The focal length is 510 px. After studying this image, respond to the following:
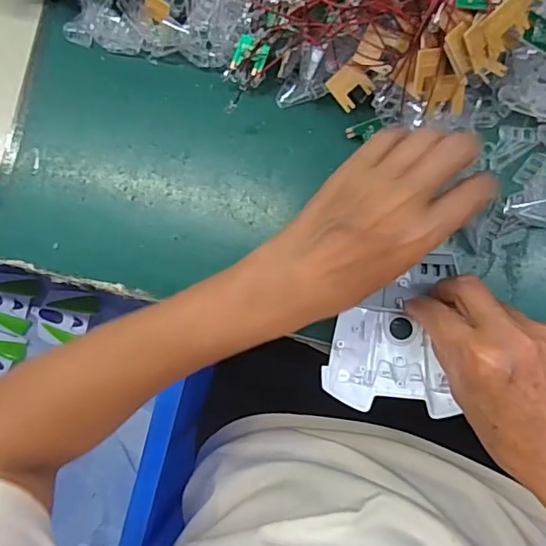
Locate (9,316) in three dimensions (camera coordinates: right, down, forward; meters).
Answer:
(-0.414, 0.068, 0.791)

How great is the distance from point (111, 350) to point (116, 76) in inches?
9.12

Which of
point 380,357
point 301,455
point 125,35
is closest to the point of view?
point 380,357

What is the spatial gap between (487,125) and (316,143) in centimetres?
12.1

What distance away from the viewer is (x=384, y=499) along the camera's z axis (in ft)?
1.25

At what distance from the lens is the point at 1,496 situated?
26.4 centimetres

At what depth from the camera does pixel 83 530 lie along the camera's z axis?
2.533 ft

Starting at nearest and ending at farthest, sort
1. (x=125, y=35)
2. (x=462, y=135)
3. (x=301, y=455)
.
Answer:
(x=462, y=135)
(x=125, y=35)
(x=301, y=455)

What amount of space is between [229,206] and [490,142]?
19.2cm

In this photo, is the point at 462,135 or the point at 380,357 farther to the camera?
the point at 380,357

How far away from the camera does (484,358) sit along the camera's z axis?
0.27 meters

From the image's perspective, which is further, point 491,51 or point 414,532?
point 414,532

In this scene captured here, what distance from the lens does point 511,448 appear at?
0.27 m

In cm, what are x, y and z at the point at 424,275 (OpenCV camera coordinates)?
(10.5, 0.2, 35.6)

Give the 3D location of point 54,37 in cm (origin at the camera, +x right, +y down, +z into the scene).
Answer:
(-17.9, -19.3, 41.1)

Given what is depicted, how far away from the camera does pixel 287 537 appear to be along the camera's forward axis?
365 millimetres

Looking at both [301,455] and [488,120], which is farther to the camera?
[301,455]

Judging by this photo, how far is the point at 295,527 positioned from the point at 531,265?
0.25 m

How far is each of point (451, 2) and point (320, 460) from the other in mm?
352

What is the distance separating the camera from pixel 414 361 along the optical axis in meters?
0.35

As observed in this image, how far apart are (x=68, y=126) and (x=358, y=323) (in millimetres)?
278

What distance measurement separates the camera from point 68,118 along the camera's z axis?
16.07 inches

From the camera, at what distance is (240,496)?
0.43m
